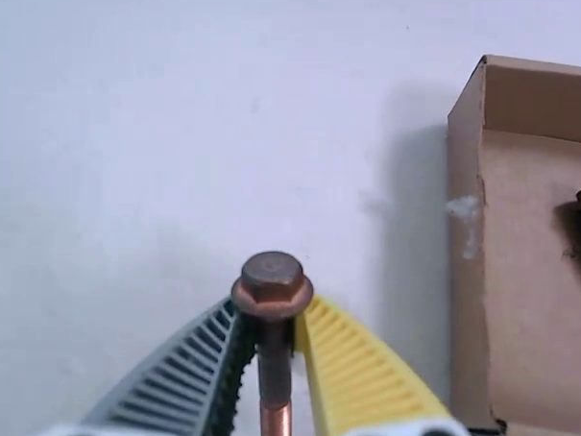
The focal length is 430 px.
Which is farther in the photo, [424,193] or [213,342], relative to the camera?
[424,193]

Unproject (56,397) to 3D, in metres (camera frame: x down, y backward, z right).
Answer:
(0.070, -0.168, -0.091)

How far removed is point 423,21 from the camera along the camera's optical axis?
0.296m

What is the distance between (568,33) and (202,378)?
33.3cm

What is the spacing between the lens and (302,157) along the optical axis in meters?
0.232

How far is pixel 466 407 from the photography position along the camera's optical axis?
0.512ft

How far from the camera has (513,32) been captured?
0.965 feet

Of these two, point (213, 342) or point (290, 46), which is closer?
point (213, 342)

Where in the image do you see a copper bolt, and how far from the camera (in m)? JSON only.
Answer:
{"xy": [273, 283], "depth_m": 0.112}

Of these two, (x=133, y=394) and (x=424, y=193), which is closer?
(x=133, y=394)

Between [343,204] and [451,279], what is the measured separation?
0.204 feet

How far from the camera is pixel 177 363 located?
97 mm

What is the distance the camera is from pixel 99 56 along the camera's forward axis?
25.8 centimetres

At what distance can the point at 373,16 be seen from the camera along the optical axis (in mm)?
295

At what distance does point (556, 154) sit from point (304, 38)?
0.163 m

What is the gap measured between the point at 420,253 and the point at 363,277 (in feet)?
0.102

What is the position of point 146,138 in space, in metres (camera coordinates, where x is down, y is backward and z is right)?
(-0.042, -0.231, -0.077)

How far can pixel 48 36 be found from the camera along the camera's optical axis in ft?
0.867
